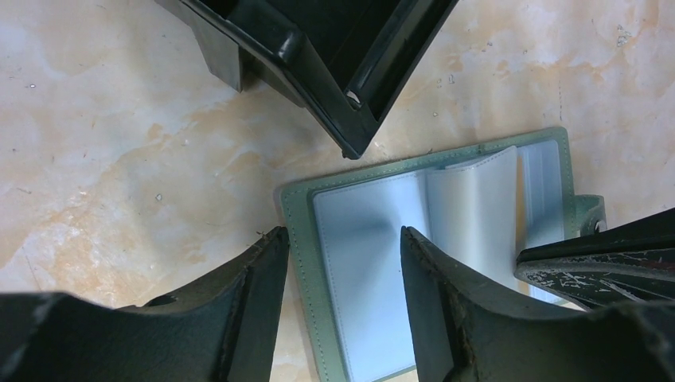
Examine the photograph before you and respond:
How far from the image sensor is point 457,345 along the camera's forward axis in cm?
7.5

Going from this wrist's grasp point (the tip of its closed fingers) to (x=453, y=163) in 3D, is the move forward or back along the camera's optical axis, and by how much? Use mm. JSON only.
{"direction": "forward", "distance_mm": 22}

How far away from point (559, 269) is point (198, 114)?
171 mm

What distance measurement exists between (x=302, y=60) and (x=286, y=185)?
0.268 ft

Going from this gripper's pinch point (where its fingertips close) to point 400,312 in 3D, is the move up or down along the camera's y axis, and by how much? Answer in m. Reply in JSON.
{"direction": "down", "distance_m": 0.040}

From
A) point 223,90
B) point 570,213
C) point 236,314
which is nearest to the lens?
point 236,314

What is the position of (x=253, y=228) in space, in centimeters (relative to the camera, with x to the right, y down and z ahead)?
(-3.9, 1.6, 14.9)

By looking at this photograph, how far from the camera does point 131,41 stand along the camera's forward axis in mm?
129

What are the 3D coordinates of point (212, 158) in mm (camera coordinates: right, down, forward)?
(-54, -13, 142)

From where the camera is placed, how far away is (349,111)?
0.102m

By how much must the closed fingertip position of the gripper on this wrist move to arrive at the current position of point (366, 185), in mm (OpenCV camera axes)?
(11, -22, 10)

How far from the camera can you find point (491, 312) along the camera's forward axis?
0.060 m

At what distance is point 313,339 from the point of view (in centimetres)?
16.1

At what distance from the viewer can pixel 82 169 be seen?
0.129 metres

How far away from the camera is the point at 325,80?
8.6 cm

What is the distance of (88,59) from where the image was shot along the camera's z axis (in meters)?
0.126

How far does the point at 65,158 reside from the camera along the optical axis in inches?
5.02

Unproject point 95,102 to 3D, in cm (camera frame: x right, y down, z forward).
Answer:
(-9.3, -3.3, 12.8)

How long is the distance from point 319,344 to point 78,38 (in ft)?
0.513

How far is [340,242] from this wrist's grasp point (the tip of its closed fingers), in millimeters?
9

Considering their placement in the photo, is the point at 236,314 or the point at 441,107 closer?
the point at 236,314

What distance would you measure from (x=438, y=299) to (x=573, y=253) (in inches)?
4.00

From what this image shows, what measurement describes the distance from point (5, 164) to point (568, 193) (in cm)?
26.0

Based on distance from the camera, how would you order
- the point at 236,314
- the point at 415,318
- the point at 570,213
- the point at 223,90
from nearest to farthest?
1. the point at 236,314
2. the point at 415,318
3. the point at 223,90
4. the point at 570,213

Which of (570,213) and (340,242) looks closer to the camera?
(340,242)

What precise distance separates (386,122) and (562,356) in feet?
0.421

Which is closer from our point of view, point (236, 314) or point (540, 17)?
point (236, 314)
